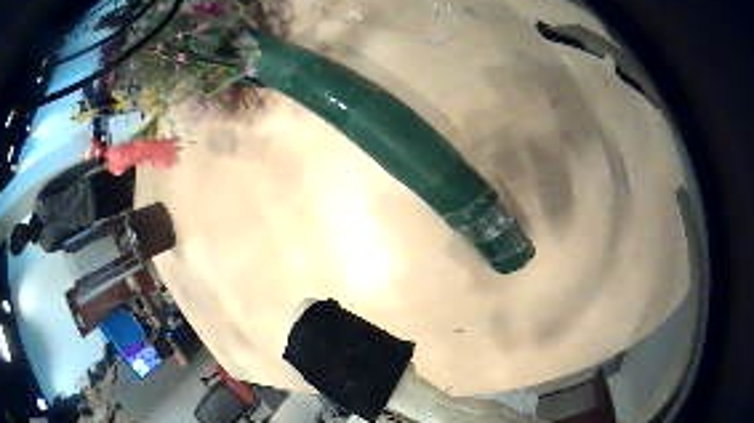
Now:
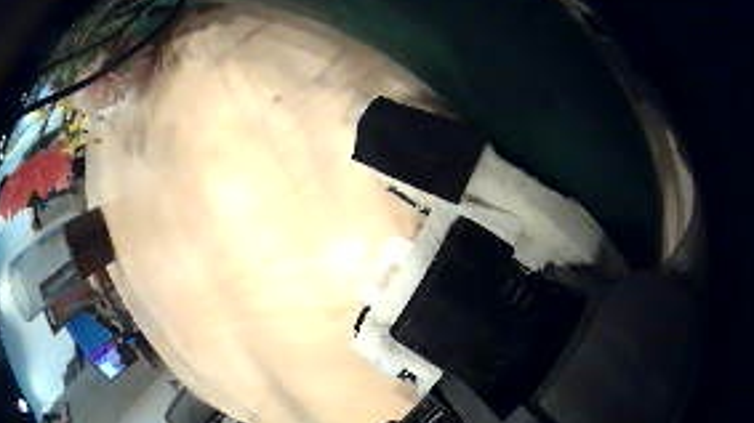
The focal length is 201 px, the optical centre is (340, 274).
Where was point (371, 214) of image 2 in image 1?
[381, 179]
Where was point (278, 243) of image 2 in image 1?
[341, 197]
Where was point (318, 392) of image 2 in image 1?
[357, 300]
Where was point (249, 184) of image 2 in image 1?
[327, 171]
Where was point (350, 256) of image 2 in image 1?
[374, 198]
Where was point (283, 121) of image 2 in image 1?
[344, 144]
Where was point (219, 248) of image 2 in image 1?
[304, 206]
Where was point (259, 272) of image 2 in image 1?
[329, 215]
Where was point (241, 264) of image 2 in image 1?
[317, 213]
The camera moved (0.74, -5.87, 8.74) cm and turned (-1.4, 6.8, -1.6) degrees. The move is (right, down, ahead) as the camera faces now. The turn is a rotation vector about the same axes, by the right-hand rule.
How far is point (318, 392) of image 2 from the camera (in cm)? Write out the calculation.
In image 1: (357, 300)
Lens distortion: too large to triangulate
Depth ≈ 12.5 cm
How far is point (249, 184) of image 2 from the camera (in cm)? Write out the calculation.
In image 1: (327, 171)
Lens distortion: too large to triangulate
Depth ≈ 7.0 cm
